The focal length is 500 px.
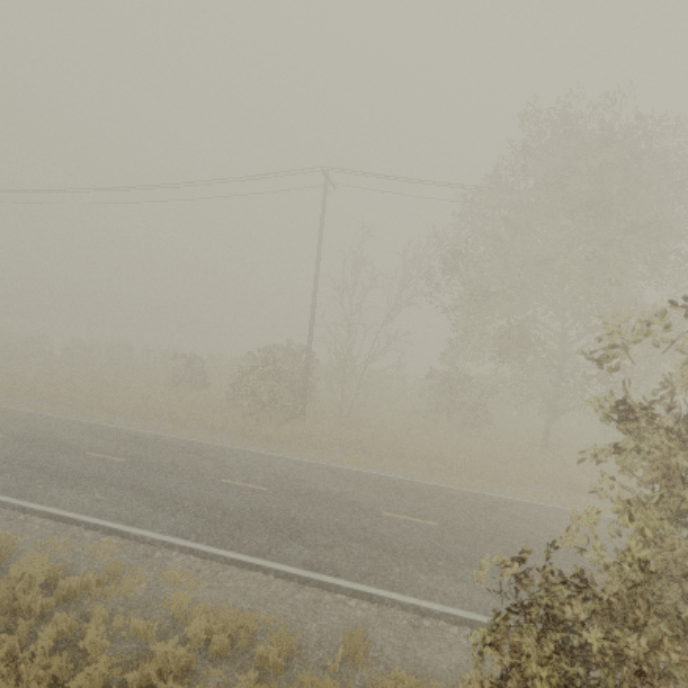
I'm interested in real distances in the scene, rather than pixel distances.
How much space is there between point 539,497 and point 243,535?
1030 cm

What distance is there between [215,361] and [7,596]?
2673 centimetres

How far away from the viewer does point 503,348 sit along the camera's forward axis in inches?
793

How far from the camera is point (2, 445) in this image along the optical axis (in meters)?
16.1

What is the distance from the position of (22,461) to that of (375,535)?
36.2ft

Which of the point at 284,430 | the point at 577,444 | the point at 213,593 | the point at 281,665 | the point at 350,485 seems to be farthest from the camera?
the point at 577,444

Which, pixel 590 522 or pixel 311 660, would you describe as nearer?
pixel 590 522

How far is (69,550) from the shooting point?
424 inches

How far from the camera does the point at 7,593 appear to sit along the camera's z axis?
861 cm

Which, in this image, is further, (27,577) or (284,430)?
(284,430)

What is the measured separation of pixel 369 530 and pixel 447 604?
3.09 meters

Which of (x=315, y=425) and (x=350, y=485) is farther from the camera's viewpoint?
(x=315, y=425)

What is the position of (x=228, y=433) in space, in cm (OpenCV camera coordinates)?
(-502, 390, 2132)

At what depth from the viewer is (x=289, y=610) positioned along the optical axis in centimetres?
953

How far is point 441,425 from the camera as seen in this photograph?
2619 centimetres

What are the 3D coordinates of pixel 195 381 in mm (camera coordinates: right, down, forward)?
(-8620, 2244, 28522)

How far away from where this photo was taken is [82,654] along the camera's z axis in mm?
7870

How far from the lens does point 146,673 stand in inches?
290

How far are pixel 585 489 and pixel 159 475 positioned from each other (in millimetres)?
14664

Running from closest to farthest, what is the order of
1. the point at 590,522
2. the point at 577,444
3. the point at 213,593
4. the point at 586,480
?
the point at 590,522 → the point at 213,593 → the point at 586,480 → the point at 577,444

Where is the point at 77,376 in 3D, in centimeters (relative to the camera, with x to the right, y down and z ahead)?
(-1577, 202, 2893)

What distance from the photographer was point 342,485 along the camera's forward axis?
15782mm

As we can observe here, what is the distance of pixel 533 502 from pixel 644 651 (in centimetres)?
1232
